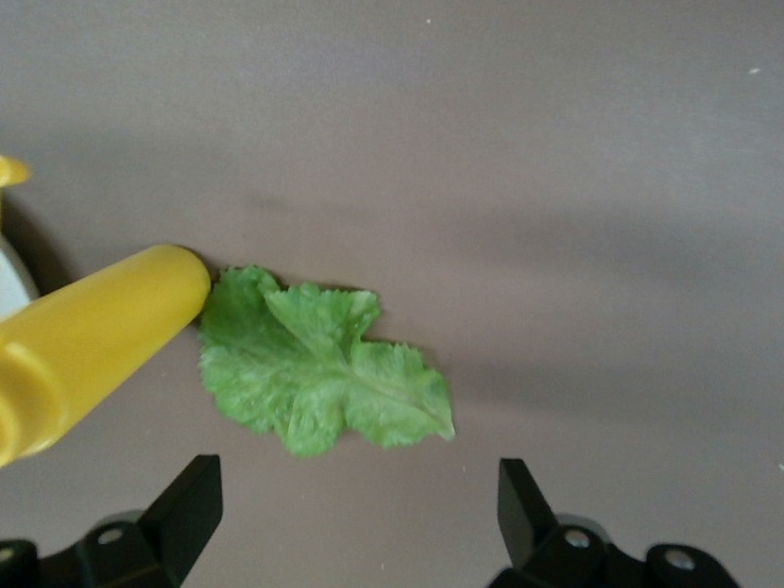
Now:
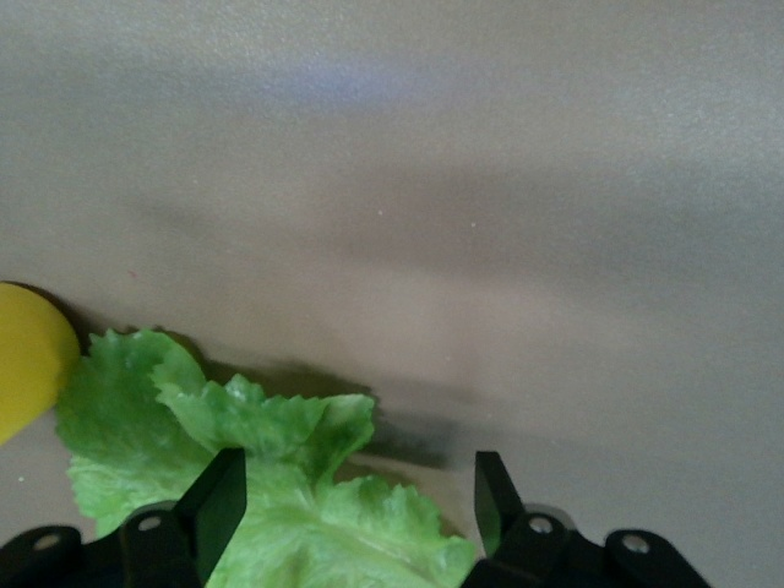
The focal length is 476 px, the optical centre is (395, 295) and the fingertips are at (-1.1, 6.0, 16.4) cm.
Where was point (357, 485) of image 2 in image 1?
[374, 346]
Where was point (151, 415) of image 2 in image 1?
[254, 315]
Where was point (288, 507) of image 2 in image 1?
[333, 371]
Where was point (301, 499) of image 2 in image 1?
[341, 366]
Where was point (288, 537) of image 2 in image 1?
[336, 384]
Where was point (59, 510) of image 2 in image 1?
[191, 391]
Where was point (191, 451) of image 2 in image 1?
[276, 336]
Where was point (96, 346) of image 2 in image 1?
[223, 276]
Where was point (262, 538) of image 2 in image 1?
[321, 385]
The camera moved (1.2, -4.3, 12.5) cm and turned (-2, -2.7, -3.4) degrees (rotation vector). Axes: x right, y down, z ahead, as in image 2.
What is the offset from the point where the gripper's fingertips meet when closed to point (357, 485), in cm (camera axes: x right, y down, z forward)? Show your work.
Same point in image 1: (374, 346)
Lens distortion: small
Corrected for the turn = (374, 346) rotated by (2, 2.7, 3.4) degrees = (394, 329)
Shift in y = 329 − 485 = -156 px
Pixels from centre = 329 − 295 = 34 px
Depth = (focal length × move down − pixels from centre × move ahead) ÷ shift = (476 × (-4.3) − 34 × 12.5) ÷ (-156) = (-2046.8 − 425) ÷ (-156) = -2471.8 ÷ (-156) = 15.8 cm
Right of the camera = (x − centre x) × depth ÷ focal length = (357 − 395) × 15.8 ÷ 476 = -1.3 cm
Down from the camera = (y − centre y) × depth ÷ focal length = (485 − 295) × 15.8 ÷ 476 = 6.3 cm
From the fingertips = (right, down, depth) − fingertips = (-1.3, 6.3, 15.8) − (-1.1, 6.0, 16.4) = (-0.2, 0.3, -0.6) cm
Between the fingers? yes
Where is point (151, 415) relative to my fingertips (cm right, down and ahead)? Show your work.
Same point in image 1: (254, 315)
Lens distortion: small
Corrected for the turn = (254, 315) rotated by (2, 2.7, 3.4) degrees = (278, 291)
Shift in x = 278 − 151 = 127 px
Pixels from centre = 278 − 395 = -117 px
Depth = (focal length × move right − pixels from centre × move ahead) ÷ shift = (476 × 1.2 − (-117) × 12.5) ÷ 127 = (571.2 − (-1462.5)) ÷ 127 = 2033.7 ÷ 127 = 16.0 cm
Right of the camera = (x − centre x) × depth ÷ focal length = (151 − 395) × 16.0 ÷ 476 = -8.2 cm
Down from the camera = (y − centre y) × depth ÷ focal length = (415 − 295) × 16.0 ÷ 476 = 4.0 cm
From the fingertips = (right, down, depth) − fingertips = (-8.2, 4.0, 16.0) − (-1.1, 6.0, 16.4) = (-7.1, -2.0, -0.4) cm
Between the fingers? no
